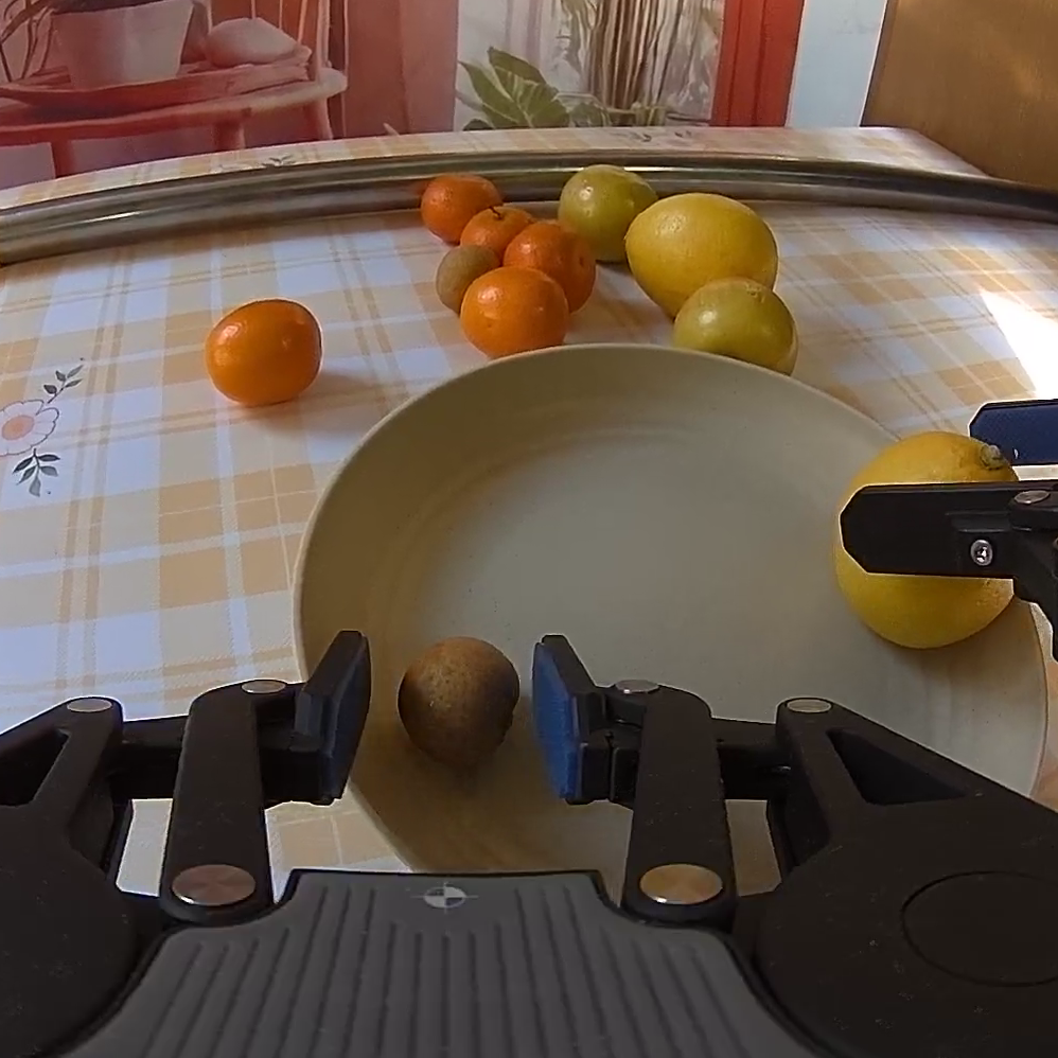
Sweeping your eyes right to left across the picture, which one do you see second, the orange at [263, 347] or the small brown fruit at [458, 697]?
A) the small brown fruit
B) the orange
B
Suppose you trimmed away the right half of the picture. Would most of the orange at [263, 347] remain?
A) no
B) yes
B
Would the small brown fruit at [458, 697] take up more of the picture if it were relocated to the orange at [263, 347]'s position?
A) yes
B) no
B
Suppose the lens is sharp at the distance of the orange at [263, 347]. Is the small brown fruit at [458, 697] blurry from being behind the focus or in front of the focus?
A) in front of the focus
B) behind the focus
A
